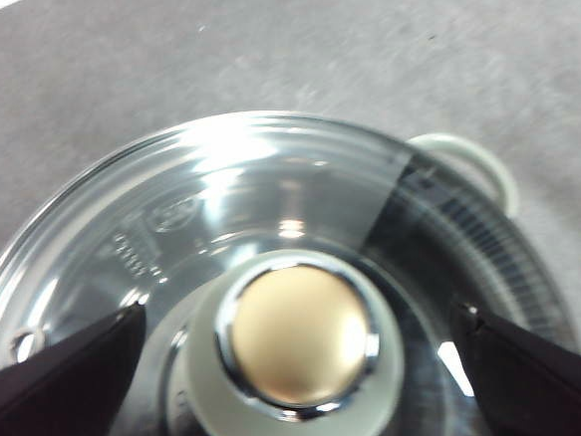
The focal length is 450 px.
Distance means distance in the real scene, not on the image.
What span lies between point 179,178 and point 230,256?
5.5cm

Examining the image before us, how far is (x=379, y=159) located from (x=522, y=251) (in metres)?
0.080

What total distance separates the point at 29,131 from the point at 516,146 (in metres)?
0.418

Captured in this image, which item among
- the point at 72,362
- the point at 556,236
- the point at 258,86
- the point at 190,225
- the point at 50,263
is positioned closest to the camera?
the point at 72,362

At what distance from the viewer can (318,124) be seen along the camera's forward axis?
0.231m

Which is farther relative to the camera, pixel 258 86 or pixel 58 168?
pixel 258 86

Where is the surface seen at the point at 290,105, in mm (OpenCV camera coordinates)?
(0, -102, 408)

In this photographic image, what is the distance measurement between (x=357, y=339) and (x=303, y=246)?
0.133 metres

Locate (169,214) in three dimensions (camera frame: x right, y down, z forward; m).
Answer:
(-0.058, -0.002, 0.219)

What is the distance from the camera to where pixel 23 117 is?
39.2 cm

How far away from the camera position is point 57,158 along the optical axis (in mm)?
374

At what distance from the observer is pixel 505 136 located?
15.84 inches

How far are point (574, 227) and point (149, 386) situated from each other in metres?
0.339

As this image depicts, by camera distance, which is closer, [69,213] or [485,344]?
[485,344]

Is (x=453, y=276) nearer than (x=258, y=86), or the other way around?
(x=453, y=276)

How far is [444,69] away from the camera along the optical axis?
436 millimetres

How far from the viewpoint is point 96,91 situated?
40.6 centimetres

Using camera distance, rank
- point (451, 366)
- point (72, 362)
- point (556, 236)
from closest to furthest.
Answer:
point (72, 362) < point (451, 366) < point (556, 236)

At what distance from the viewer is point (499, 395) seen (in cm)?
10.6

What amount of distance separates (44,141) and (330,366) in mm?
350

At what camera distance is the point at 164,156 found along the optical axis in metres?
0.214

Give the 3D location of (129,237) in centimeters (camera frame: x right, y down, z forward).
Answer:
(-7.5, 0.9, 21.2)

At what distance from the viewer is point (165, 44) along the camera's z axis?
434mm
